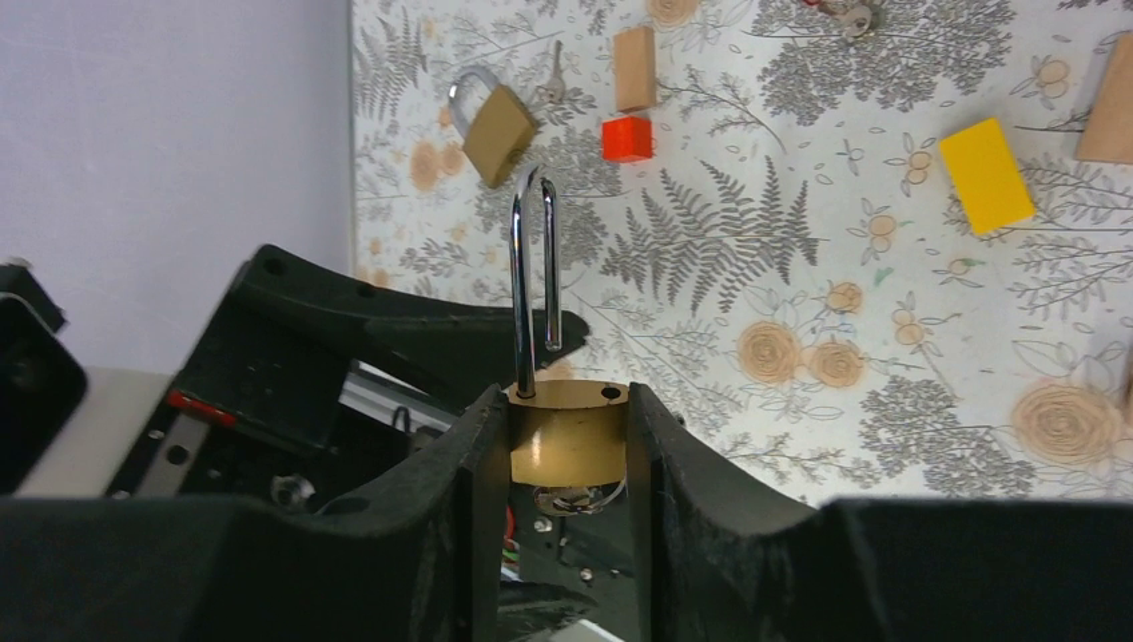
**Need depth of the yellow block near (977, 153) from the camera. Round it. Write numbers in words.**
twenty-seven centimetres

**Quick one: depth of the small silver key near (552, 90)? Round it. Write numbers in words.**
forty-four centimetres

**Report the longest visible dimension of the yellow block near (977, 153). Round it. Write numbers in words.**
five centimetres

